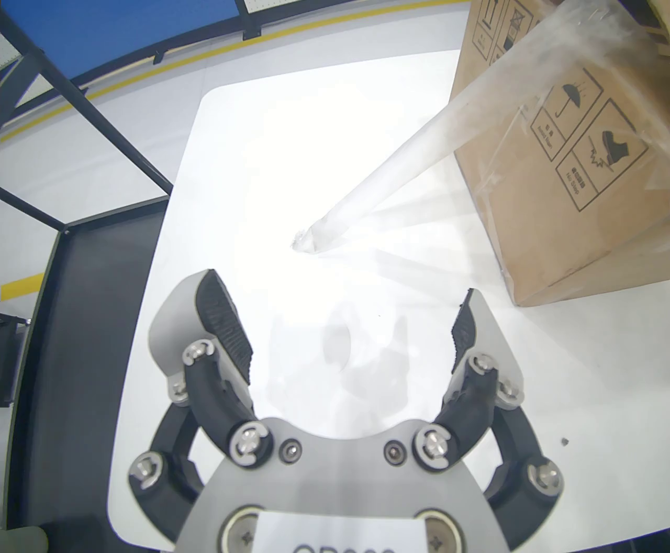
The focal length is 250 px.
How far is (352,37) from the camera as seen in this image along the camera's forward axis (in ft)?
4.978

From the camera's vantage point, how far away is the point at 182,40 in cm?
169.3

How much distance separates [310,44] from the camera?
1560mm

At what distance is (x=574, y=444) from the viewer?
0.177 metres

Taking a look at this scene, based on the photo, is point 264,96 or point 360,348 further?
point 264,96

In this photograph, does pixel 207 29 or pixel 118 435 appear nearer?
pixel 118 435

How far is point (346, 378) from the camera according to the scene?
21.7cm

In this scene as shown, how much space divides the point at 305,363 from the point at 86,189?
5.808 ft

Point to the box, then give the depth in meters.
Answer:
(566, 156), 0.136 meters

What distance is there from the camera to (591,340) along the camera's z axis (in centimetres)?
20.0

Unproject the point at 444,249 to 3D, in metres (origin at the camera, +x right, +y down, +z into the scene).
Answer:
(0.104, -0.027, 0.249)

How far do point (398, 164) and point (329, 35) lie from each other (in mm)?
2058

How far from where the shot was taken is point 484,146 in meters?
0.219

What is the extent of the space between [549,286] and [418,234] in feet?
0.398

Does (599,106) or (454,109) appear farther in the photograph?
(454,109)

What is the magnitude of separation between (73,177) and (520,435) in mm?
2098

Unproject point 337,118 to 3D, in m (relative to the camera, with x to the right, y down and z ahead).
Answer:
(-0.002, -0.223, 0.347)

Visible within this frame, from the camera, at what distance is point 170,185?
0.571 metres
